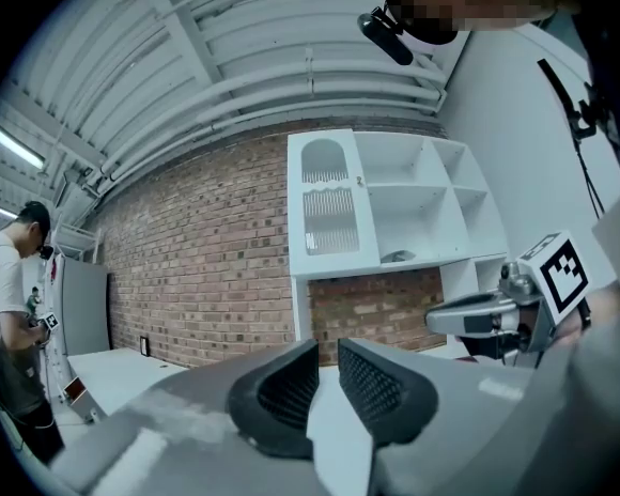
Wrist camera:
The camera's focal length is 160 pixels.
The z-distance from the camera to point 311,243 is 54.1 cm.
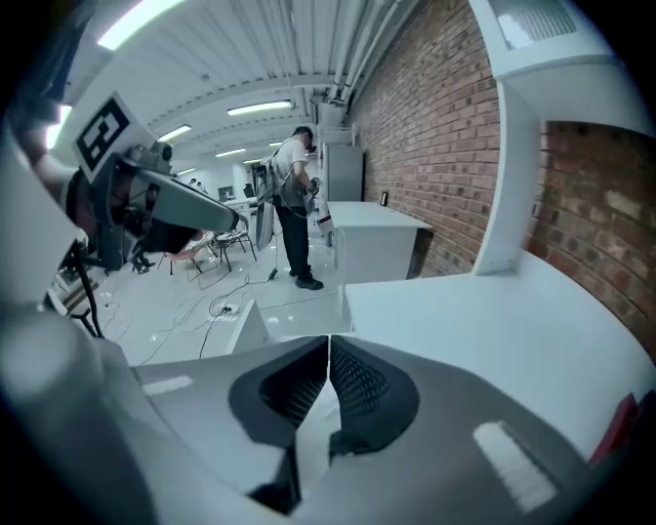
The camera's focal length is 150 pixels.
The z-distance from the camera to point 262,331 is 31.7 cm.
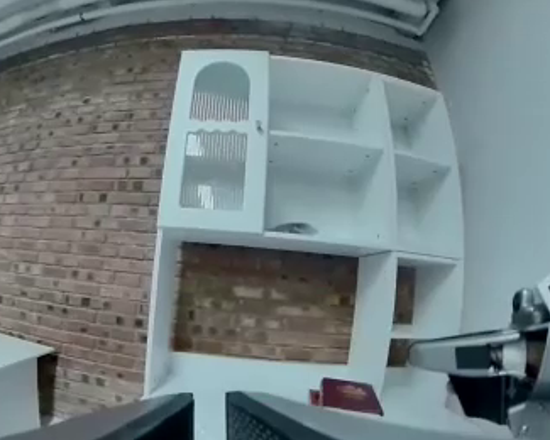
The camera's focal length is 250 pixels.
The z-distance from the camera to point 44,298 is 79.1 cm.
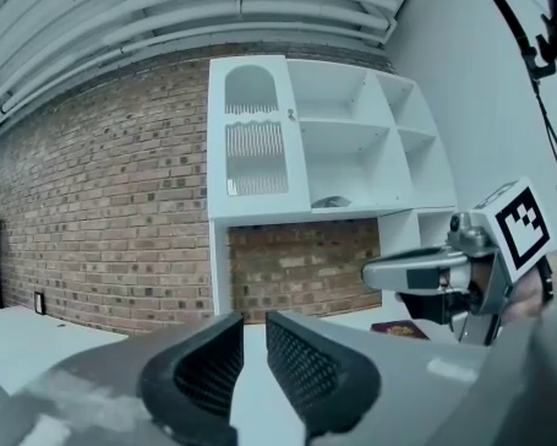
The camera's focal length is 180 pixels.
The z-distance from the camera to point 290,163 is 54.2 cm.
